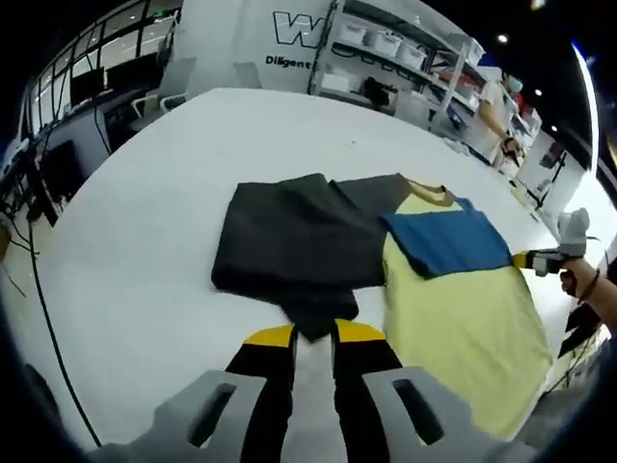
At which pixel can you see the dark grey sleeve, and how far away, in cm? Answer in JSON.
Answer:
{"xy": [371, 195], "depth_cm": 25.3}

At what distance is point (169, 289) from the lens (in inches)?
4.65

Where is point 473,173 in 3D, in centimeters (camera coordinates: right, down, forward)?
(64.7, -23.4, 61.2)

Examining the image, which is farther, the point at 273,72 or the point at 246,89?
the point at 273,72

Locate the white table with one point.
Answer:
[135, 222]

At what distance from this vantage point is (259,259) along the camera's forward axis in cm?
15.1

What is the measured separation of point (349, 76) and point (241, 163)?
2.268m

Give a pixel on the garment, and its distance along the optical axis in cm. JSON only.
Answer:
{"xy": [453, 299], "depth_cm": 16.6}

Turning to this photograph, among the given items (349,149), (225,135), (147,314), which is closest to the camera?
(147,314)

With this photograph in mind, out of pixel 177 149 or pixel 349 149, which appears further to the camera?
pixel 349 149

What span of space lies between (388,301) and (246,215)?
0.145 meters

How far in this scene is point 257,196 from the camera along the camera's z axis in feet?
0.673

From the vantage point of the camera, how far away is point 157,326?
0.097m

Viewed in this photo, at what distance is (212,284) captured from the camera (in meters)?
0.133

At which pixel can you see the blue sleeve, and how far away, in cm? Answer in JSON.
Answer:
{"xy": [448, 241], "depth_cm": 21.9}

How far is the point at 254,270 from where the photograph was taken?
0.466 ft

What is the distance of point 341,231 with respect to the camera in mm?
194

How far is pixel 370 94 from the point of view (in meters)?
1.753

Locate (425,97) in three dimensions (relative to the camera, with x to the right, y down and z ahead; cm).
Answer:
(130.2, -154.7, 173.3)

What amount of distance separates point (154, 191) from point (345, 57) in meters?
2.678

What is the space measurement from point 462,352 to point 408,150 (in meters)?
0.496
